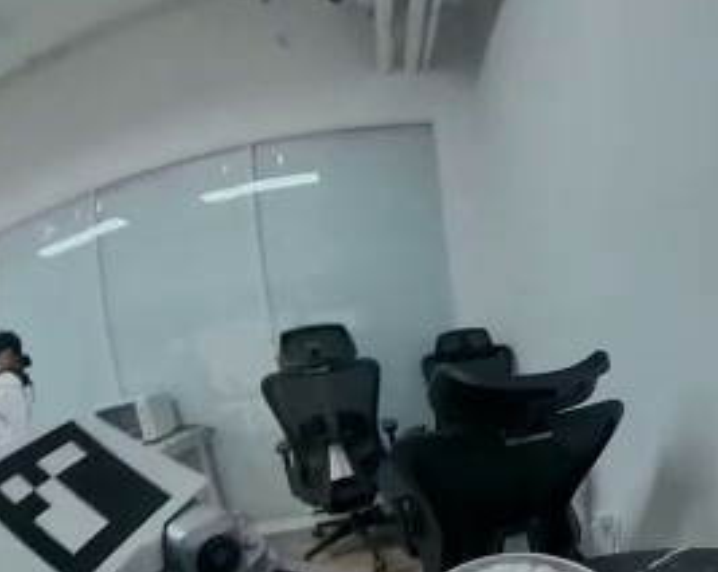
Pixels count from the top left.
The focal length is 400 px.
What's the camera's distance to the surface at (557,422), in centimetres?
about 71.8 centimetres
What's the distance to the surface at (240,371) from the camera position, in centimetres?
about 280.2 centimetres
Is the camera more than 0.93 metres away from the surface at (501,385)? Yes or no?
no
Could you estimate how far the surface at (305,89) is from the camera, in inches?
about 115.1 inches
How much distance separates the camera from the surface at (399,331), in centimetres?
about 266.0 centimetres
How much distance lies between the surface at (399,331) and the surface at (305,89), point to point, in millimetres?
about 1749 millimetres
